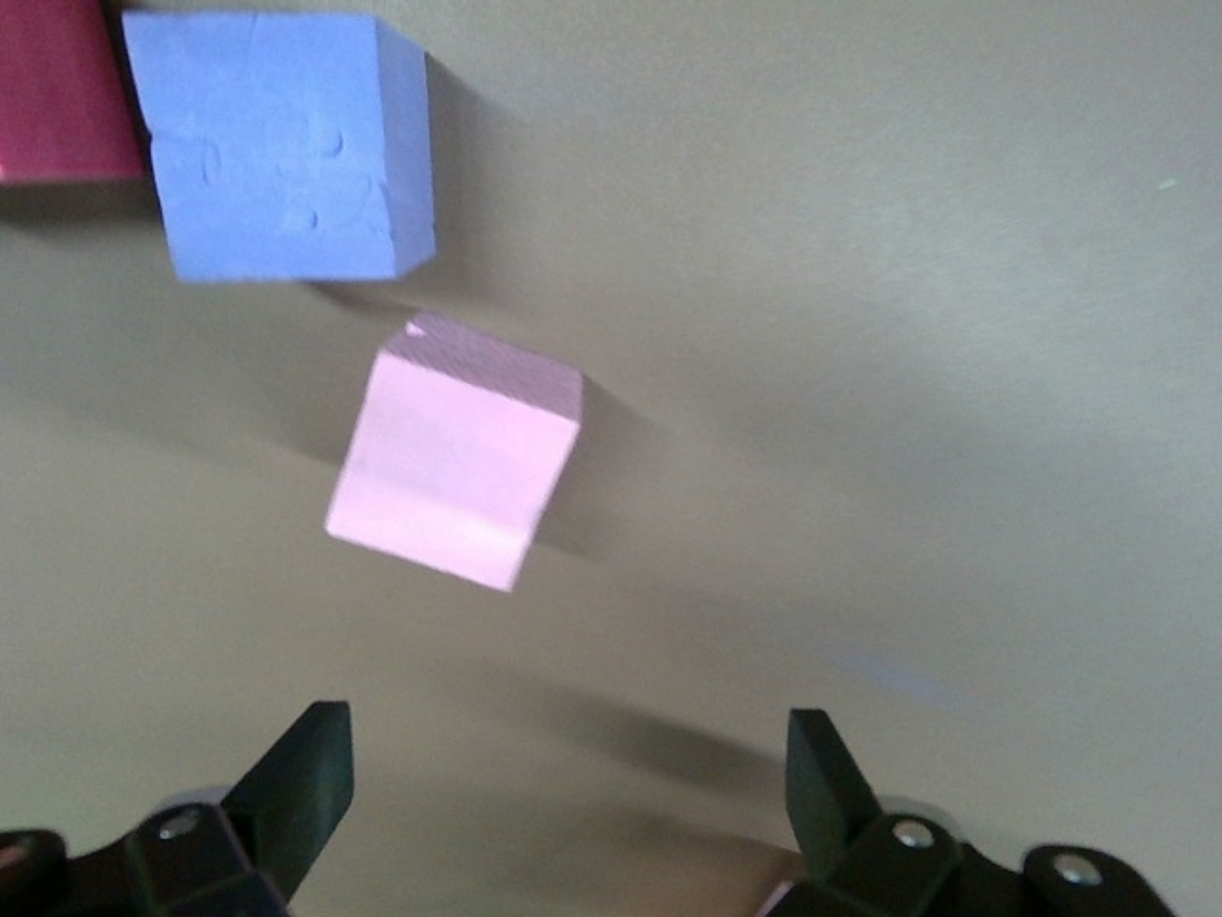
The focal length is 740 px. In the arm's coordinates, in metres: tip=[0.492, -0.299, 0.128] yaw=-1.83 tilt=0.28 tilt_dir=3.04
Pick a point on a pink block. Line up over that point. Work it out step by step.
Pink block: pixel (455, 453)
Going straight down, the gripper lands at: (574, 502)
Gap right in the image ≈ -0.033 m
Gap up in the image ≈ 0.043 m
Image right, in the arm's axes = (cos(yaw), sin(yaw)) = (cos(-1.83), sin(-1.83)) = (-0.256, -0.967)
Image up, in the arm's axes = (-sin(yaw), cos(yaw)) = (0.967, -0.256)
Move = gap right × image right + gap up × image up = -0.033 × (-0.256, -0.967) + 0.043 × (0.967, -0.256) = (0.050, 0.021) m
Goal = tip + move = (0.492, -0.299) + (0.050, 0.021) = (0.542, -0.278) m
Length of the move = √(0.050² + 0.021²) = 0.054 m
Already lined up (within 0.02 m)? 0.054 ≥ 0.02, so no
